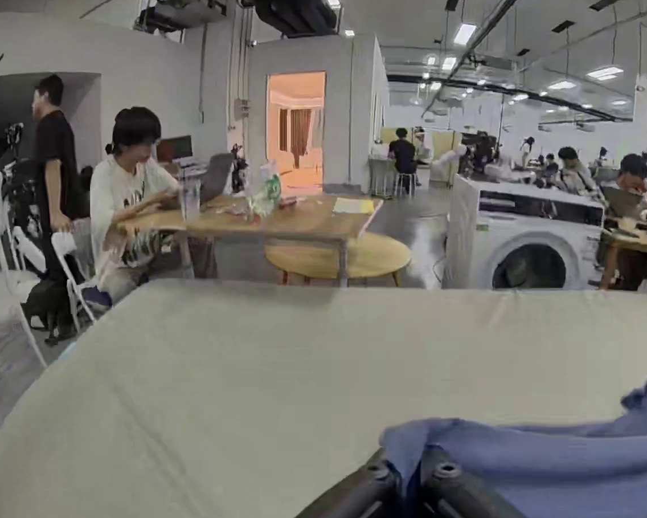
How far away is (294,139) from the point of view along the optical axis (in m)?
6.08

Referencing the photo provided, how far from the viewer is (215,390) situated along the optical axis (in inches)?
21.61

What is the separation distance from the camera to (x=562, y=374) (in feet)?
1.63

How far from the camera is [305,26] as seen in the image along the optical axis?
15.982ft

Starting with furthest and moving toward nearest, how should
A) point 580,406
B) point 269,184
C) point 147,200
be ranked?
point 147,200 > point 269,184 > point 580,406

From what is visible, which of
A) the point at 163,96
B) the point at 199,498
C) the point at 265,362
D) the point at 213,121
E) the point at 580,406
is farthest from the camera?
the point at 213,121

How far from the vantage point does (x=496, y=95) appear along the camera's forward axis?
606.0 cm

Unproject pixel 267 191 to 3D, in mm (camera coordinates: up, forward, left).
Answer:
(223, 1065, 187)

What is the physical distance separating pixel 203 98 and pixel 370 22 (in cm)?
372.2

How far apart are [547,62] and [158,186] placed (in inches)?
331.92

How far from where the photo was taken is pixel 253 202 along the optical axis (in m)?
1.03

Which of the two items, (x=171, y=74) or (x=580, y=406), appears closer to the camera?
(x=580, y=406)

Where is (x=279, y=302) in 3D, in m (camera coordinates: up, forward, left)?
(-0.116, 0.883, 0.122)

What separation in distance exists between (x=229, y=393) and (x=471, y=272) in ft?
3.42

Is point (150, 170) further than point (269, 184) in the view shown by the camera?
Yes

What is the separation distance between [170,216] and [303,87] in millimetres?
5430

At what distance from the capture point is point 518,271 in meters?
1.20

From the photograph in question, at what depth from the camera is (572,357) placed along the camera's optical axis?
21.42 inches

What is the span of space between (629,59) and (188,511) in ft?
27.24

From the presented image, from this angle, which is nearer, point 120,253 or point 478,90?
point 120,253

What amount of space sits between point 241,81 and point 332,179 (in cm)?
259.7

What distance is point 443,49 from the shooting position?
20.257 feet

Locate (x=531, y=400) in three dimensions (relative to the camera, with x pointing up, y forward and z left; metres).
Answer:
(-0.248, 0.451, -0.360)
